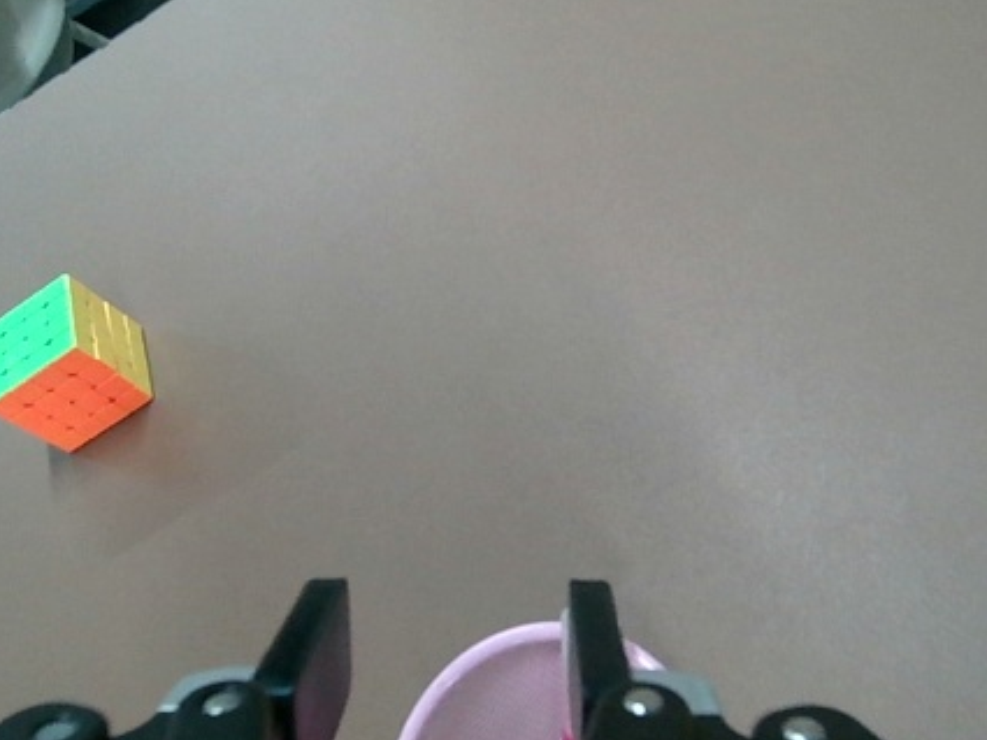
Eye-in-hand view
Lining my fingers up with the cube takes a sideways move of 0.219 meters left.
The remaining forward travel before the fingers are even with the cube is 0.297 meters.
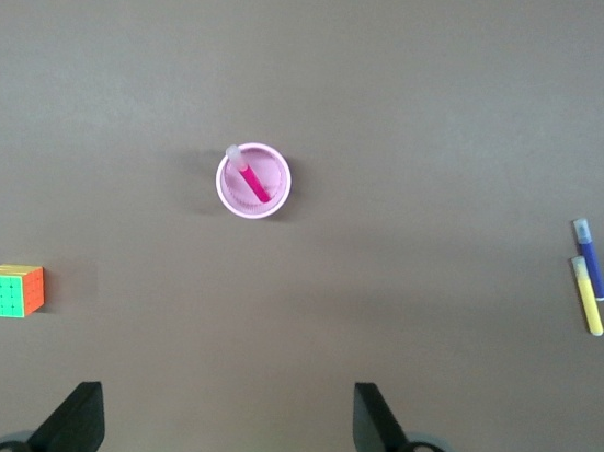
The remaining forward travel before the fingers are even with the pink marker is 0.344 meters.
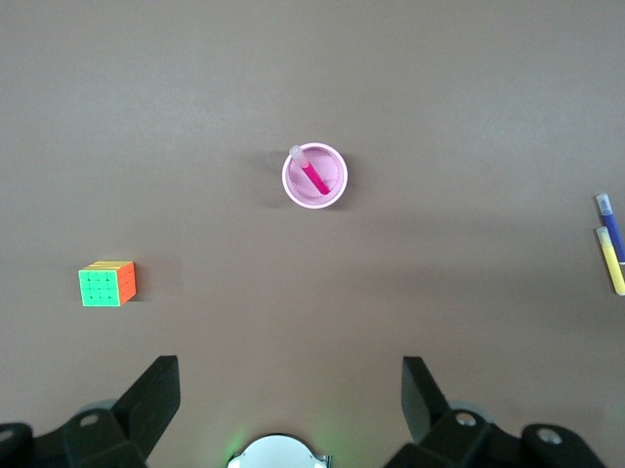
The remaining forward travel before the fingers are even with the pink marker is 0.353 meters.
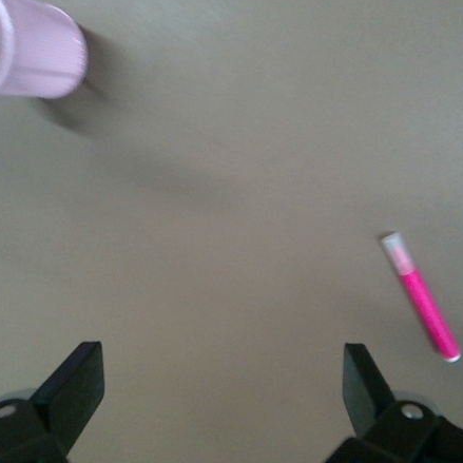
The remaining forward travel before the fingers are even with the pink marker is 0.198 meters.
